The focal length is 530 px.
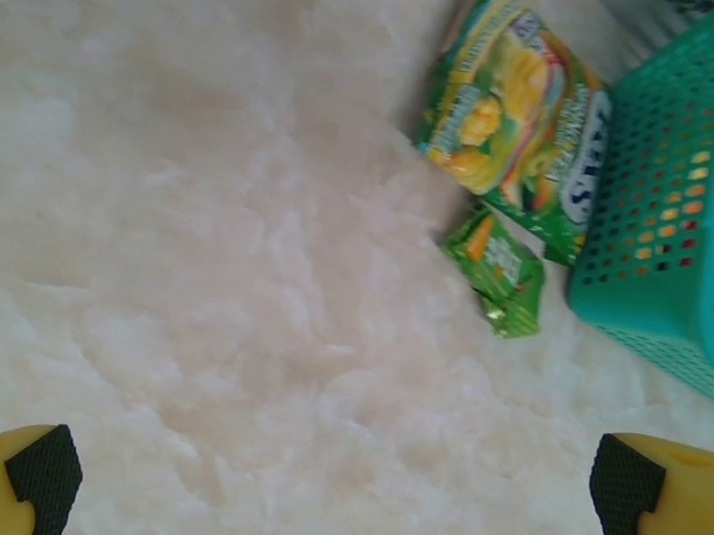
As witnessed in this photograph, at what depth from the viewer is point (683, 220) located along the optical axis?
290 mm

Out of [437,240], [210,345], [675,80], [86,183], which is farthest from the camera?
[675,80]

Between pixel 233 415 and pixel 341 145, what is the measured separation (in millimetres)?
146

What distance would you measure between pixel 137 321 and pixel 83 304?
22mm

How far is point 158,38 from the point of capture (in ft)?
0.757

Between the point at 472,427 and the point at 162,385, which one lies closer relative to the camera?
the point at 162,385

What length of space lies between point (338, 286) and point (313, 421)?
6.8 cm

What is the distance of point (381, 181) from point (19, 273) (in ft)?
0.586

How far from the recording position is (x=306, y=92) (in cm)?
26.9

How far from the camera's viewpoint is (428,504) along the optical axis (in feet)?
0.945

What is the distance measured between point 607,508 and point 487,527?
0.247 m

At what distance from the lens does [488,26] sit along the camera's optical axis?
12.08 inches

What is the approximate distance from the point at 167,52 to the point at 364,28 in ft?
0.370

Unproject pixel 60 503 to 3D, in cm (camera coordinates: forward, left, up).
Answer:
(9.0, 5.2, -4.2)

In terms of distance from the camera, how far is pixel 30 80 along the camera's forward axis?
202 mm

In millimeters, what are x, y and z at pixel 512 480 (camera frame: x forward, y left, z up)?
(322, -94, -129)

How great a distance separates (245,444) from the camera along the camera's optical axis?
0.237m

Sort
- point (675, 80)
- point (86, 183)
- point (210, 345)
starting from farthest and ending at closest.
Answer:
point (675, 80) → point (210, 345) → point (86, 183)

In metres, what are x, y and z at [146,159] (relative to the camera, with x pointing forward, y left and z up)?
(0.224, 0.092, 0.047)

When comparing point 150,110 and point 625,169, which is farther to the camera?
point 625,169

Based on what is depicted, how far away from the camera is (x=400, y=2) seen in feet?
1.005

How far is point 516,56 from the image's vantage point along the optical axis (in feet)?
1.027
